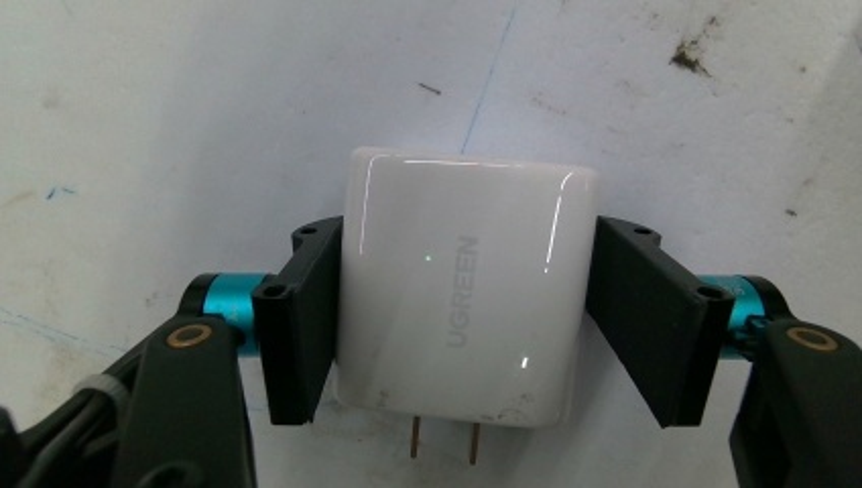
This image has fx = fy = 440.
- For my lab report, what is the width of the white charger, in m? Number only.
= 0.045
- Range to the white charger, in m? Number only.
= 0.078
